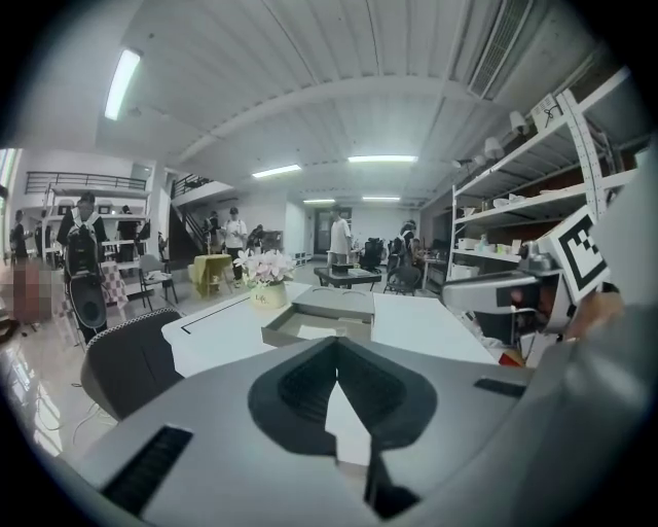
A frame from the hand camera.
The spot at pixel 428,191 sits fourteen feet from the camera.
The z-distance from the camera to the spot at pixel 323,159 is ten feet.
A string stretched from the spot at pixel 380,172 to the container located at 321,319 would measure fourteen feet.
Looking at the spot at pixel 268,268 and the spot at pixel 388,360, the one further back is the spot at pixel 268,268.
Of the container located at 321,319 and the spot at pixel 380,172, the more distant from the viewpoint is the spot at pixel 380,172.
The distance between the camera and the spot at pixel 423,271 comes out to eleven feet.
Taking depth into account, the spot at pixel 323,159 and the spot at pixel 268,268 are twelve feet apart.
